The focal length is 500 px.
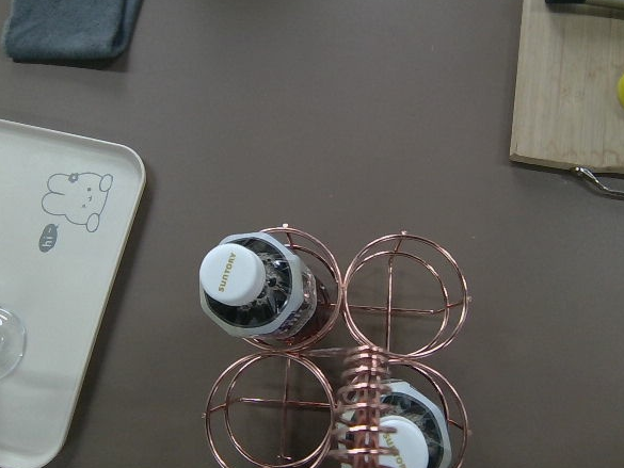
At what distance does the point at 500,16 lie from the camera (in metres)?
0.516

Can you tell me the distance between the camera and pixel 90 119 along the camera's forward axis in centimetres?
50.7

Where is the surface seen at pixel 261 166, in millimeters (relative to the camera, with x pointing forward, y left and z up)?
(491, 49, 66)

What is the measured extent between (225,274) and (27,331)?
279 millimetres

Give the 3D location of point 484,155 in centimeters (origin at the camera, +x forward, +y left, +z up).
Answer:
(48.5, -16.9, 7.7)

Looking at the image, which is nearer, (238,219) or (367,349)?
(367,349)

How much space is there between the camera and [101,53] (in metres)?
0.505

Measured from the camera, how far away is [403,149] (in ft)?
1.605

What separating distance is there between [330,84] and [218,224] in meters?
0.181

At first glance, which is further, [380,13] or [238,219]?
[380,13]

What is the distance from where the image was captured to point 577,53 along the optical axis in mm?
494

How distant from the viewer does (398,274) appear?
0.464 meters

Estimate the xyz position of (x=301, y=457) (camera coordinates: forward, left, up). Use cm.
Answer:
(43.2, 0.9, -19.6)

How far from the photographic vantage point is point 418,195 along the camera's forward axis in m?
0.479

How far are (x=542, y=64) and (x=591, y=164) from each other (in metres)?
0.112

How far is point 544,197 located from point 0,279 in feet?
1.722

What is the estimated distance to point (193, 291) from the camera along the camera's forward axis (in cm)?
46.7

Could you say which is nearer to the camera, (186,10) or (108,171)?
(108,171)

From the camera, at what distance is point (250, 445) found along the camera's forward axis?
43.6cm

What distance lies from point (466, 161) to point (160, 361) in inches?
13.65

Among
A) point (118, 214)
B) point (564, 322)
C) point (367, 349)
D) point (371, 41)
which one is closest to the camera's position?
point (367, 349)

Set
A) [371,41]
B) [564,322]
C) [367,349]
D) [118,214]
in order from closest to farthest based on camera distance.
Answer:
[367,349]
[564,322]
[118,214]
[371,41]

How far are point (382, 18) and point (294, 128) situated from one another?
15.1cm
